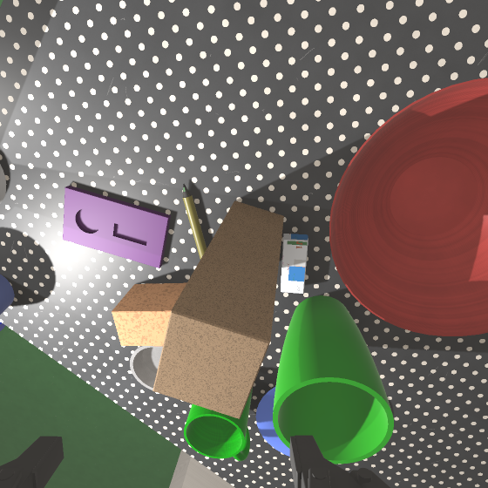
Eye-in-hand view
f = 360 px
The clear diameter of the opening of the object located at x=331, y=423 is 3.5 inches.
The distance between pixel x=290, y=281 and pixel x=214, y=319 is 8.2 inches.
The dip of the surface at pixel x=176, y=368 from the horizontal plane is 0°.
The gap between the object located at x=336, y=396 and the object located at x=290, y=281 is 0.5 inches.
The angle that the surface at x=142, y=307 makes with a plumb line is 1°.
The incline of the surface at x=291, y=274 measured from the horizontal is 0°.
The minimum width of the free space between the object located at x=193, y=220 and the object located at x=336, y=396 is 4.3 inches.
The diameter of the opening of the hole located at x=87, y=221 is 1.2 inches.
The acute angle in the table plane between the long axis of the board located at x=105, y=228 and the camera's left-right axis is 15°.
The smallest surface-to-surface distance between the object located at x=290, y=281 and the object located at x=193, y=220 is 3.2 inches.
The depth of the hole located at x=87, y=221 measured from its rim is 0.2 inches.
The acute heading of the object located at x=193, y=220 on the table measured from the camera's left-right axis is 77°.
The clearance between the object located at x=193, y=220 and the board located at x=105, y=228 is 0.8 inches.
